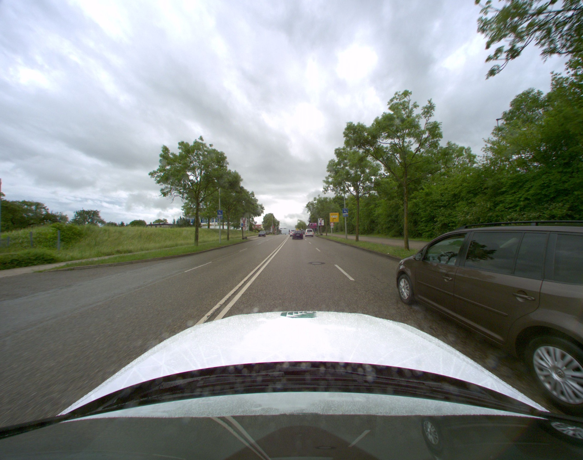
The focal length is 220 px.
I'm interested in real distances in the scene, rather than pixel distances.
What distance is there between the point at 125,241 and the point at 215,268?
56.6 feet

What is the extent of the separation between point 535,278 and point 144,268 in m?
13.2

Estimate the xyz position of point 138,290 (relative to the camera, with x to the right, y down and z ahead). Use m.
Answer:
(-4.42, 1.71, 6.15)

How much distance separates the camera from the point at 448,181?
21.2 metres

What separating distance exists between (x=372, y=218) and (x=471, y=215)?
76.5 ft

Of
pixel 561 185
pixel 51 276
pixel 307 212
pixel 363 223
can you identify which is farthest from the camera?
pixel 307 212

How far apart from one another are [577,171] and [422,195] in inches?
473

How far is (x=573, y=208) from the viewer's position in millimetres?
10579

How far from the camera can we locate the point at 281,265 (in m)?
9.15

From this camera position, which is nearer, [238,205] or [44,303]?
[44,303]

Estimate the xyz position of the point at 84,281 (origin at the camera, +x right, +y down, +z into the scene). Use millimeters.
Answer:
(-7697, 1915, 7933)

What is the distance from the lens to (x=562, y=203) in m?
10.8

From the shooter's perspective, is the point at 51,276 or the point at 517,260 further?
the point at 51,276

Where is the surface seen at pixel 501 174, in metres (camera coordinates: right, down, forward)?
(12.77, -3.32, 13.52)

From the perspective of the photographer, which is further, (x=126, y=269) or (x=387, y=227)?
(x=387, y=227)

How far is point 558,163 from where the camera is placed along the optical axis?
38.5 feet

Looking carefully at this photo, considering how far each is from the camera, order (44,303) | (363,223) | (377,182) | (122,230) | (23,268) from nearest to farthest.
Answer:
1. (44,303)
2. (23,268)
3. (377,182)
4. (122,230)
5. (363,223)

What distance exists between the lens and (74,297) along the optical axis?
18.8 feet

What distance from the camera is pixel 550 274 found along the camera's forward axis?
236cm

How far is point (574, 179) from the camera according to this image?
33.2 feet

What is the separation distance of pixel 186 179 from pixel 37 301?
13604 mm

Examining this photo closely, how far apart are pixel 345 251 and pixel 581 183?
11572mm

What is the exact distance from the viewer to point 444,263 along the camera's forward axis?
3380mm
